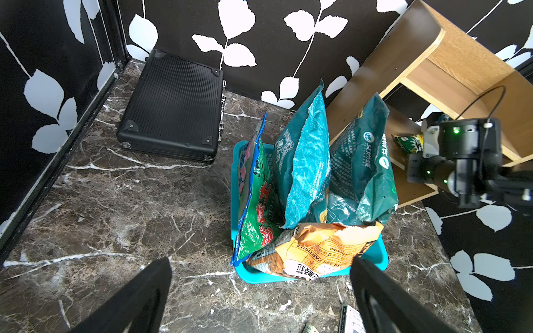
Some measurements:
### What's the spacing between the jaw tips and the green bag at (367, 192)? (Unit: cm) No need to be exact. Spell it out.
twenty-two centimetres

